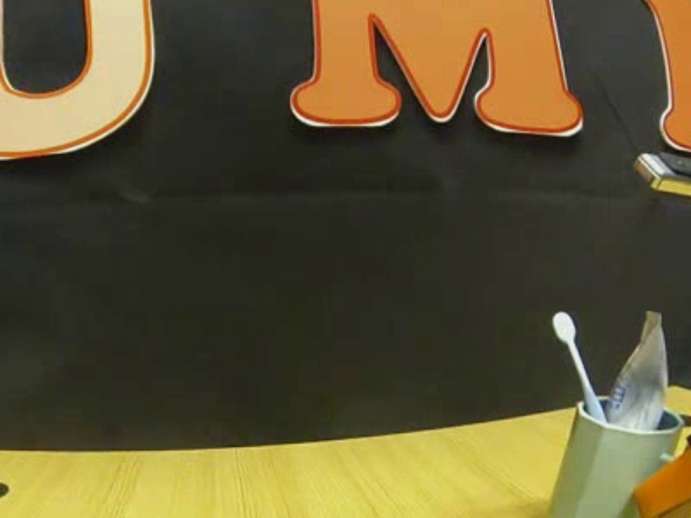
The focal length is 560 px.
**From where the camera sits, does the spot at (636, 328) lie nearer than the spot at (348, 339)?**
no

**Give me the range from the camera to the spot at (437, 68). In cm, please. Roughly is fine.**
56 centimeters

**What depth would a depth sensor at the camera report for the spot at (531, 379)? In cm, please. Roughly is fine.**
67 centimeters

**Compute the depth of the spot at (543, 372) in camera coordinates. In cm, please. Roughly is fine.**
68 centimeters

**If I'm looking through this camera, how far away is the spot at (310, 214)? In cm, please. Roughly is fine.**
56 centimeters

**In three-dimensional space, how far apart are the spot at (437, 68) and the spot at (384, 76)? In cm, please. Roughly is fine.**
6 centimeters

**Tell me the distance from the camera to the spot at (384, 76). In cm, please. Roughly is fine.**
55 centimeters

